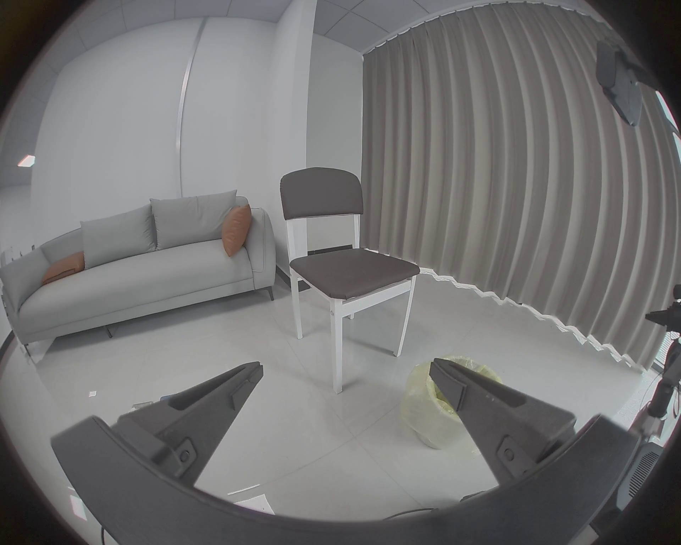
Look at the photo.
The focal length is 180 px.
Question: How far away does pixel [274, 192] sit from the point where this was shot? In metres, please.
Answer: Estimated at 1.416m.

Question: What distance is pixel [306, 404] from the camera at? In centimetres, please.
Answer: It's about 57.5cm away.

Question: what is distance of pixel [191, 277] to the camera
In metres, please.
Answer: 0.855m, roughly.

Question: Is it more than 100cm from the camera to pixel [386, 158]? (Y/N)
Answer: Y

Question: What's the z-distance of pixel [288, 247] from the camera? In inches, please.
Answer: 29.5in from the camera.

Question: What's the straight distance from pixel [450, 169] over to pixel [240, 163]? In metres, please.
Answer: Close to 1.938m.

